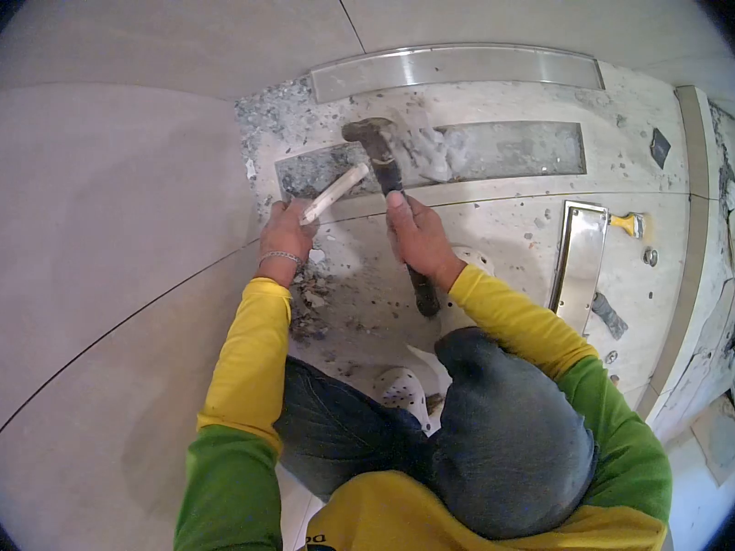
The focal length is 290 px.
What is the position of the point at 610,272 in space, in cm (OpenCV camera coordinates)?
(55.0, -0.9, 46.8)

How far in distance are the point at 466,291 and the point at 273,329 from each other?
244 mm

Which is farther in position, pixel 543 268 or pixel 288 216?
pixel 543 268

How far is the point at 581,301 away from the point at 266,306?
1.897ft

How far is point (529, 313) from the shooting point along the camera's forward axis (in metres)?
0.31

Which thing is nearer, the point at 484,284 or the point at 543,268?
the point at 484,284

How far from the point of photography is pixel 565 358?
0.899ft

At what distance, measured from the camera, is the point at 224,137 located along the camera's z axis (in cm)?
43.6

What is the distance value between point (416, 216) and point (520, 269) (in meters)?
0.29

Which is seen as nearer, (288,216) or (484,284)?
(484,284)

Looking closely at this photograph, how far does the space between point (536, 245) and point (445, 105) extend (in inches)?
12.12

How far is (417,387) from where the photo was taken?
23.58 inches

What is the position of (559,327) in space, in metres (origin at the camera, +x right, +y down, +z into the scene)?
(0.239, 0.064, 0.292)

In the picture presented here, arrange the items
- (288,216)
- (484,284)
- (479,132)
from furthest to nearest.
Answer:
1. (479,132)
2. (288,216)
3. (484,284)

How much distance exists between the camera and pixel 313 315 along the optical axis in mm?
603

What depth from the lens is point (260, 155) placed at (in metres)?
0.49

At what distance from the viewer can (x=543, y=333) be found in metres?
0.29

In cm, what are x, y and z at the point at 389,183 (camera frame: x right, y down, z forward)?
(2.6, -10.8, 32.2)

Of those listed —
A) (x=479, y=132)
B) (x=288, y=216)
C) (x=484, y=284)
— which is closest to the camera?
(x=484, y=284)

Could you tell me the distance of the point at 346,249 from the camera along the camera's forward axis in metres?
0.54

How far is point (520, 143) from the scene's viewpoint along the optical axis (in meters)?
0.44

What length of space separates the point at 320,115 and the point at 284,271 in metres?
0.30

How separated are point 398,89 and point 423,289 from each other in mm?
347
